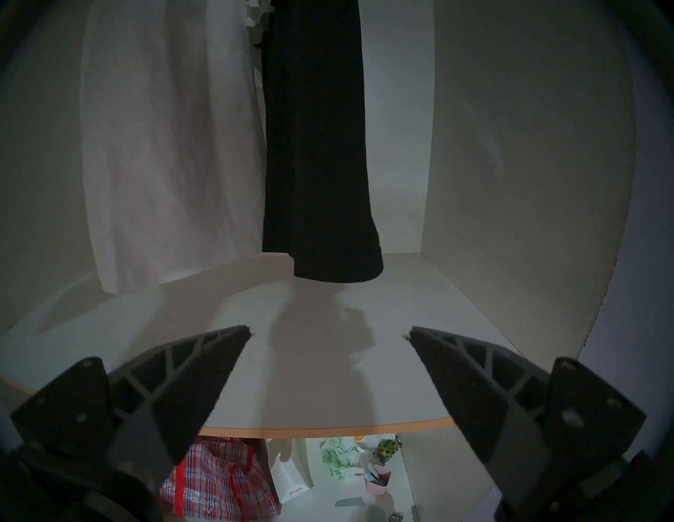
From this vantage point, how far off is pixel (560, 312)? No need to be exact. Approx. 29 cm.
From this vantage point, how far off is pixel (425, 68)? No need to be exact. Approx. 57 cm.
From this vantage point, how far off is pixel (567, 140)? No need to be exact. Approx. 26 cm.
From this vantage point, how far off is pixel (297, 431)? No need to be exact. Approx. 27 cm.
